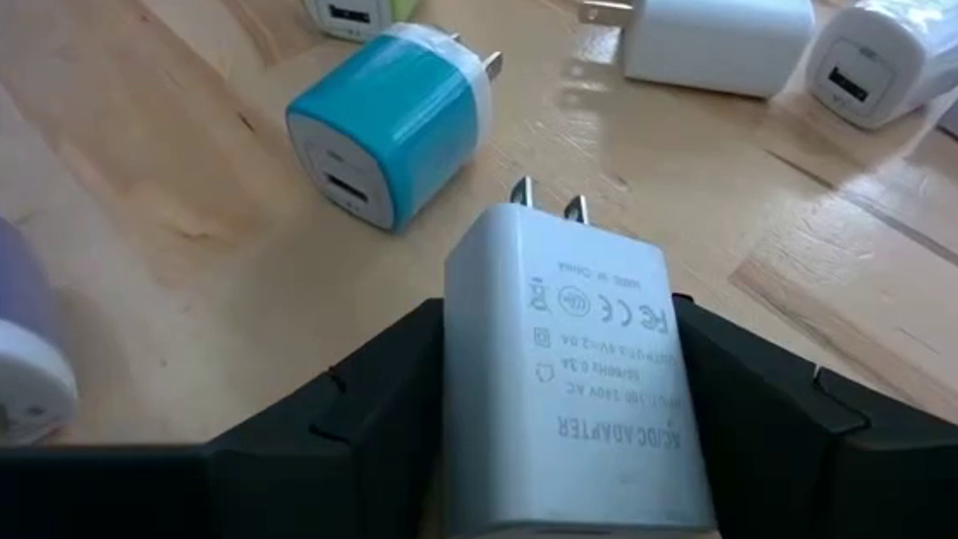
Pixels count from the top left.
[request] Which side is the teal cube charger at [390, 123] on compared to the white adapter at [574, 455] in the image, right or left?
[reply] Left
[request] Hey, quick question: would the teal cube charger be too wide for the gripper if the fingers open to 100 mm?
[reply] No
[request] To bring the white adapter over to the teal cube charger, does the robot need to move it down or up in the image?
[reply] Up
